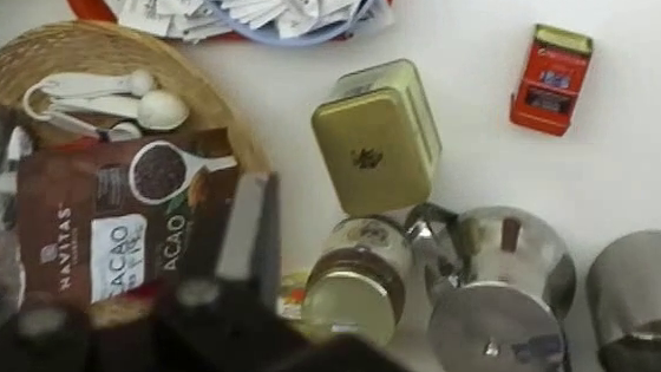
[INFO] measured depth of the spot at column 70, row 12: 730mm
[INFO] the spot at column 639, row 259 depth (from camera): 652mm
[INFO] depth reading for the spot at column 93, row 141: 717mm
